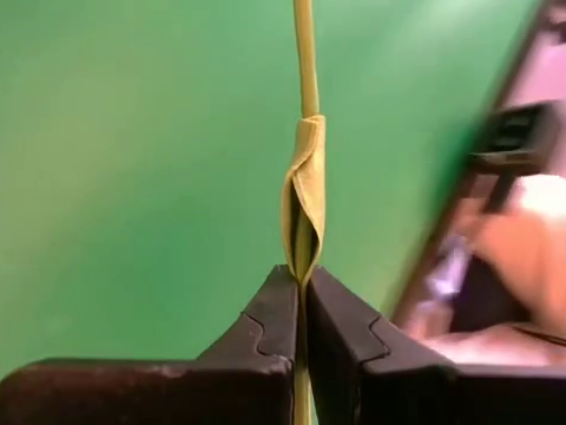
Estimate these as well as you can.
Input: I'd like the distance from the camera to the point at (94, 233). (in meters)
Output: 0.194
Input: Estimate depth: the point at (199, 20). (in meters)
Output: 0.227
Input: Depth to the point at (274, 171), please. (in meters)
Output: 0.244
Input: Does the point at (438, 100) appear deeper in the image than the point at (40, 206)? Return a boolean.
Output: true
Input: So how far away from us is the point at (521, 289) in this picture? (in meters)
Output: 0.333
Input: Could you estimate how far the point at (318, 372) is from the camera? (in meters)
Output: 0.070
